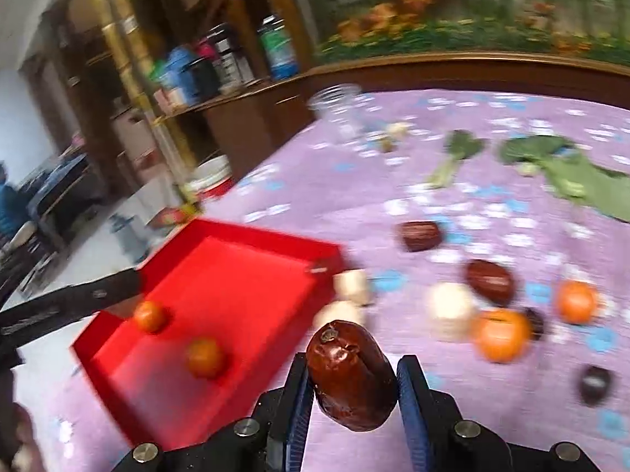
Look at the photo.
Operator: After exchanging the positions of the dark fruit at pixel (595,381) and the brown date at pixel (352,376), would the camera see the brown date as the nearer of the two?
Robot: No
Operator: Suppose a light puff of air blows the brown date slightly toward the camera's left. Do the brown date and the dark fruit at pixel (595,381) end up further apart or closer together?
Robot: Further apart
Operator: Which side of the dark fruit at pixel (595,381), left or right in the camera view, faces away from the brown date?
Robot: Right
Operator: A laser rangefinder at the camera fires one pulse that strikes both the brown date and the dark fruit at pixel (595,381). Does the reflection off the brown date come back later?
Robot: No
